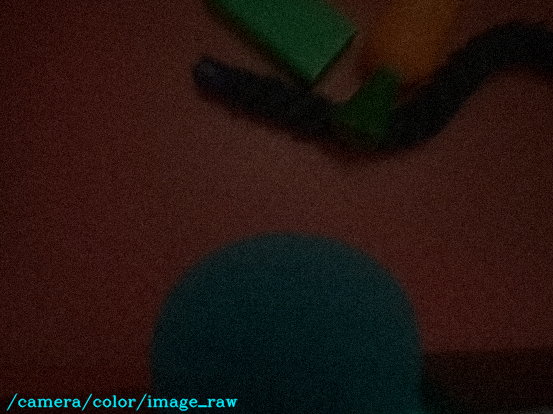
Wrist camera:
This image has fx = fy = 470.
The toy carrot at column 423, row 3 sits 18.7 cm from the camera.
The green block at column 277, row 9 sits 20.1 cm from the camera.
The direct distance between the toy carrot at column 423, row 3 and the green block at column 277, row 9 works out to 5.9 cm.
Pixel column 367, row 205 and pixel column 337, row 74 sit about 5.9 cm from each other.
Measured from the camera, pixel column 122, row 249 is 20.6 cm away.
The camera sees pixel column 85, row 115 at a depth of 21.0 cm.
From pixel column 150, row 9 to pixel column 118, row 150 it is 6.4 cm.
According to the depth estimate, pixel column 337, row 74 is 21.0 cm from the camera.
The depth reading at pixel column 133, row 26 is 21.3 cm.
